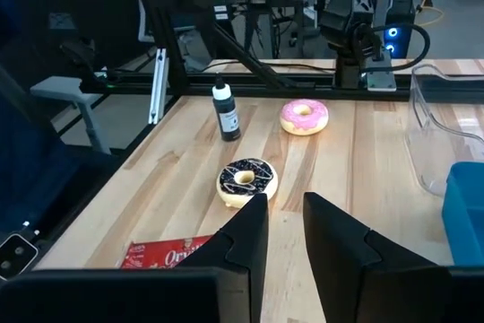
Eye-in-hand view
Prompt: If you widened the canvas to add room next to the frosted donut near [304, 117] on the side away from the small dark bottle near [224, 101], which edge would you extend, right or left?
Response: Right.

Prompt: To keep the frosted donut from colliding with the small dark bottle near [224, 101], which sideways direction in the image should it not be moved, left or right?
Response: Left.

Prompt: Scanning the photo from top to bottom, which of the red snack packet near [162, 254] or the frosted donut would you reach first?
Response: The frosted donut.

